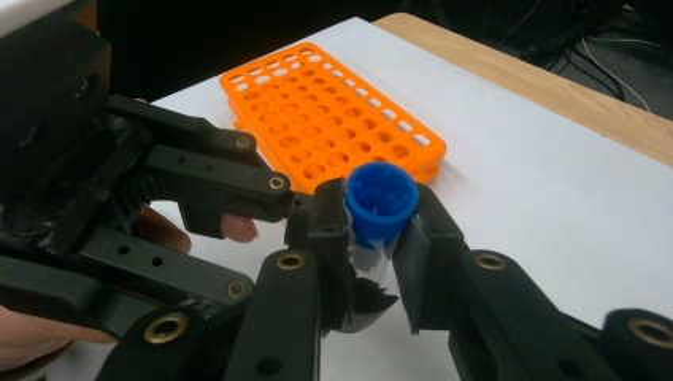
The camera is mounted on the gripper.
Seen from the camera, the point at [200, 251] lies further off than the point at [118, 335] by about 21.1 cm.
The camera is separated from the point at [451, 129] by 36.4 cm.
distance from the point at [457, 129] to the blue cap seen at [381, 200] is roughly 29.3 cm
The extra depth of the point at [294, 215] over the point at [242, 292] is 2.7 cm.
From the point at [451, 129] to the point at [242, 292] it is 31.9 cm.
Along the camera's viewing axis, the blue cap seen at [381, 200] is 10.2 cm out.
The 3D distance between the point at [200, 251] and the point at [294, 215] comes to 20.5 cm.
